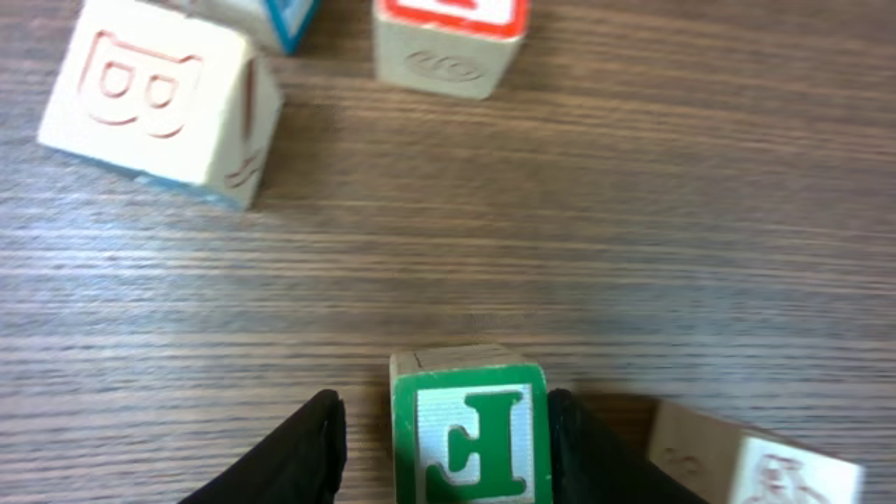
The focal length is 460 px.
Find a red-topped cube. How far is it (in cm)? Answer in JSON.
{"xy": [448, 41], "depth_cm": 9.7}
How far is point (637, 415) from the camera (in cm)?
12.3
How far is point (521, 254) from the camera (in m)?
0.122
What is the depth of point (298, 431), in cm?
7.3
